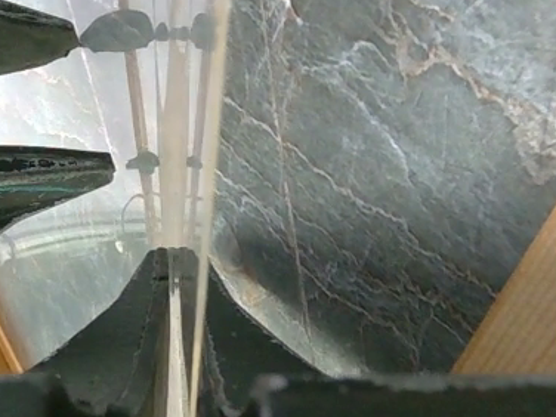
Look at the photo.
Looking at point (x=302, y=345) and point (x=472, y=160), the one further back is point (x=302, y=345).
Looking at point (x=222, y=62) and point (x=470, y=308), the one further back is point (x=222, y=62).
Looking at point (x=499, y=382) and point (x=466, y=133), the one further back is point (x=466, y=133).
